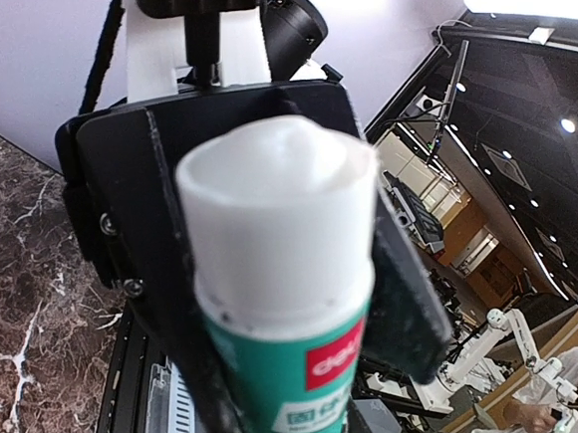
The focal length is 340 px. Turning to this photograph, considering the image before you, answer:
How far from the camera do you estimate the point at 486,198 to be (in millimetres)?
5110

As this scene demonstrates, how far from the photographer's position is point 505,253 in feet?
16.16

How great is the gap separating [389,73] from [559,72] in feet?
9.91

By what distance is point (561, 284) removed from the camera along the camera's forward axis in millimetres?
4634

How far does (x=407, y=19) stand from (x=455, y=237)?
5.04m

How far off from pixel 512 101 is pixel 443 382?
3.92 m

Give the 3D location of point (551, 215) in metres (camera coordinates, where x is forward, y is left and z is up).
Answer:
(4.208, -4.048, 0.046)

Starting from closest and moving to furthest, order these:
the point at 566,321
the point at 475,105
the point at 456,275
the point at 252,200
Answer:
the point at 252,200, the point at 566,321, the point at 475,105, the point at 456,275

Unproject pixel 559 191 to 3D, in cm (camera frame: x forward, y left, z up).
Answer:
(365.8, -369.2, 36.8)

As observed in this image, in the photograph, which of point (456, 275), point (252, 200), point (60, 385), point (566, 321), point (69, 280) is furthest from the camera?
point (456, 275)

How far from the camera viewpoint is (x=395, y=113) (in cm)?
72.2

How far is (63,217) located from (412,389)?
94.0 centimetres

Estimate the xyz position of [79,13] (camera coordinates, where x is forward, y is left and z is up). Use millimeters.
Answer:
(520, 423, 417)

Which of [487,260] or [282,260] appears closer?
[282,260]

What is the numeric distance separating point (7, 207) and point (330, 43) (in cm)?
67.6

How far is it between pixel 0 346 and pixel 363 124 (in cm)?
76.7

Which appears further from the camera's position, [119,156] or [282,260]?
[119,156]

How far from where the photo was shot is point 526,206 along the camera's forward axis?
15.843ft

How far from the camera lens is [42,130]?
61.3 centimetres

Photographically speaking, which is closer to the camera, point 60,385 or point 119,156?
point 119,156

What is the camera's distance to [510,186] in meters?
4.97

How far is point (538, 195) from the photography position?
4263 mm

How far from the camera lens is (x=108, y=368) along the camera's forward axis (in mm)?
366
